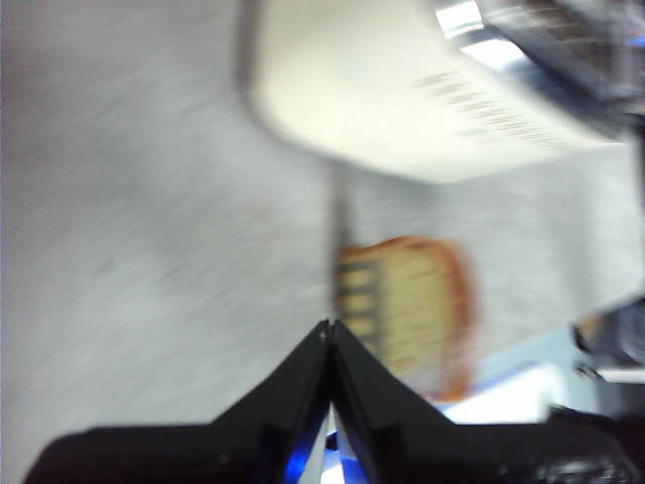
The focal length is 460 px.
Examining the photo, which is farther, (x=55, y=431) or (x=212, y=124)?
(x=212, y=124)

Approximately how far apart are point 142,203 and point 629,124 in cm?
34.1

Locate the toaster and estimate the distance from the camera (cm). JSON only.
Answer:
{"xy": [403, 91], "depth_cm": 26.0}

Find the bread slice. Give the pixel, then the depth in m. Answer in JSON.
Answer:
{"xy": [428, 314], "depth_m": 0.303}

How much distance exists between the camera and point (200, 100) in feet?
1.053

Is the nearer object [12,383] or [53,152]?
[12,383]

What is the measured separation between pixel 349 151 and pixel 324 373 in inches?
10.75

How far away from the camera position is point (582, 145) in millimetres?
335

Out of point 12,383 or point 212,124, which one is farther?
point 212,124

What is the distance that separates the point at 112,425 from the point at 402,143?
262mm

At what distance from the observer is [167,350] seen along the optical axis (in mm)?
293

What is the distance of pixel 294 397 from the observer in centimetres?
8.7

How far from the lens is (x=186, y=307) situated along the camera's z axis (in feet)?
0.993

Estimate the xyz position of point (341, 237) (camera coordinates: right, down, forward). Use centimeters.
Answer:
(1.0, -0.4, 39.1)

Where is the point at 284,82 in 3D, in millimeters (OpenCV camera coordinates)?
(-29, -103, 296)

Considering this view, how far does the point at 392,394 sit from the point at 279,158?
29.1 cm

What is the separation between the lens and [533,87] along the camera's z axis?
0.836 feet

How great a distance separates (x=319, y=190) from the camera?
0.380 metres

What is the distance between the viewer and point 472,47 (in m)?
0.221
